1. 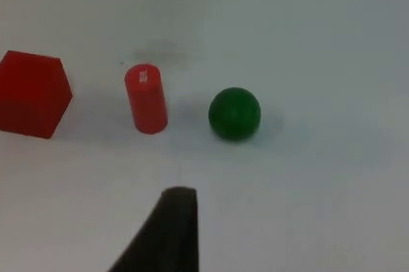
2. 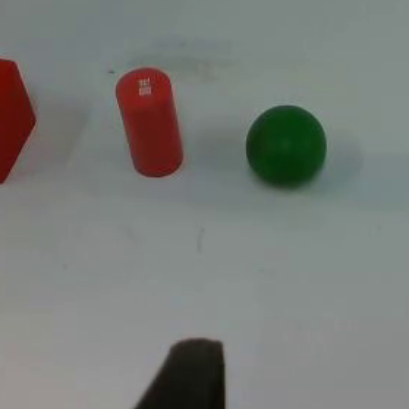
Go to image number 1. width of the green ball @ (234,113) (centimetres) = 4.3
